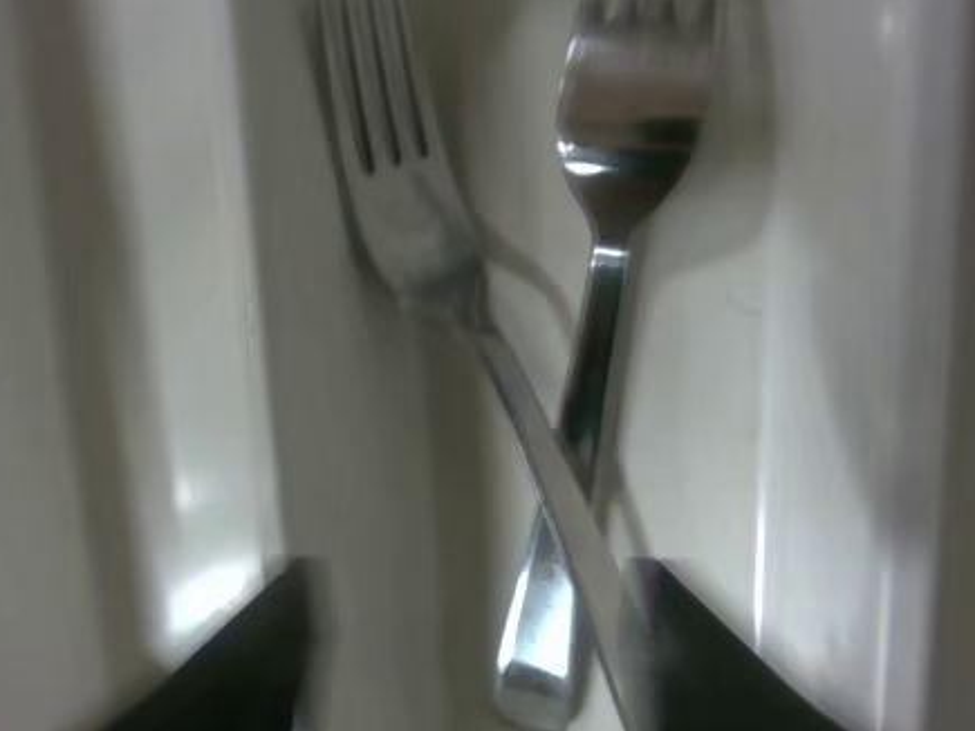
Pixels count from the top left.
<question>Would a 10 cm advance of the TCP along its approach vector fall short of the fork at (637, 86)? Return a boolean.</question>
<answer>false</answer>
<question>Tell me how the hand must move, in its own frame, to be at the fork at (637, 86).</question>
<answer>right 3.3 cm, up 5.5 cm, forward 7.9 cm</answer>
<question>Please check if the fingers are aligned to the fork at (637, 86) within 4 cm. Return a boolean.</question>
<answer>false</answer>
